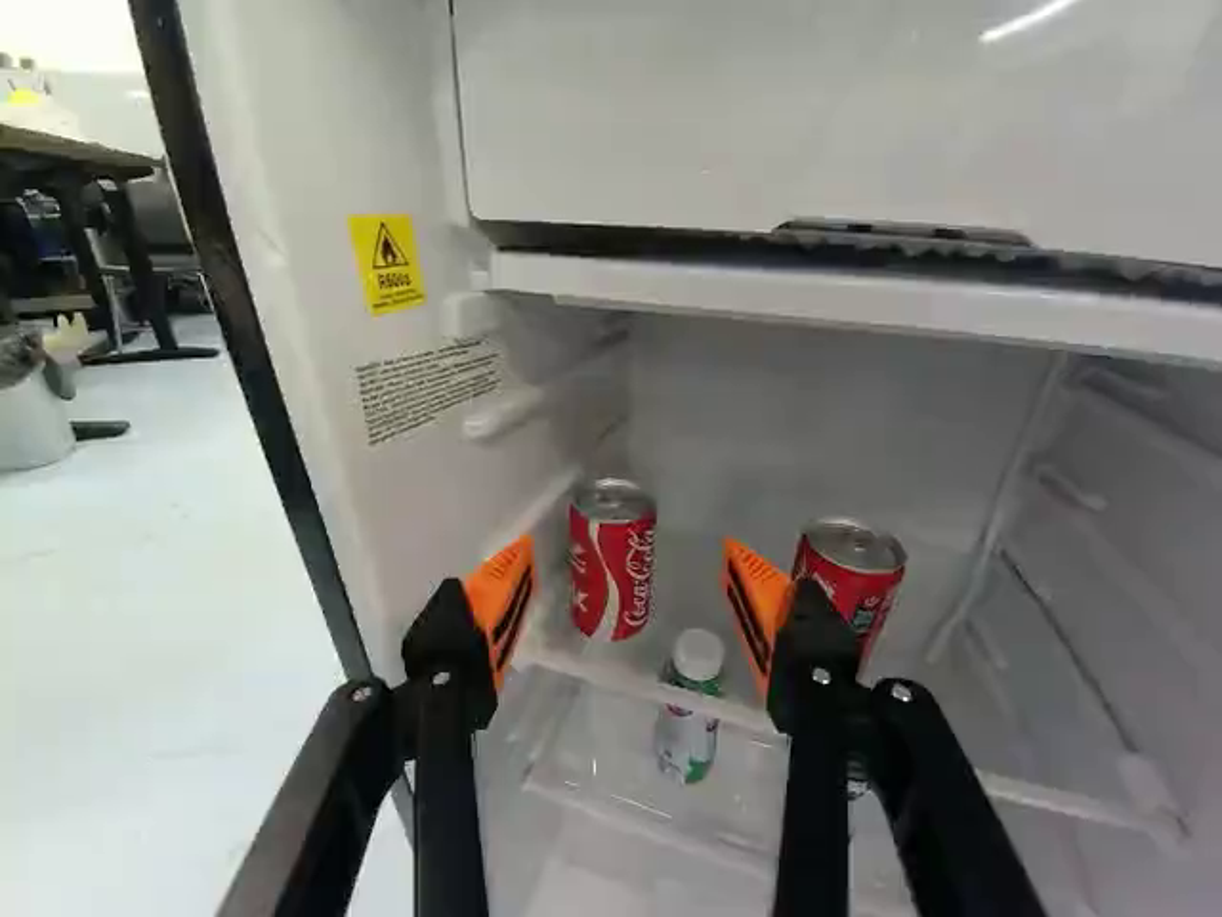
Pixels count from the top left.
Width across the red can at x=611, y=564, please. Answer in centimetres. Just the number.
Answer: 5.6
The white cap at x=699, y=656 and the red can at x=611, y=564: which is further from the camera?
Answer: white cap
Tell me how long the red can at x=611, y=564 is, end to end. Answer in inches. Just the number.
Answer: 4.4
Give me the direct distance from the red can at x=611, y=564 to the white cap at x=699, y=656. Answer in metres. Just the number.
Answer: 0.125
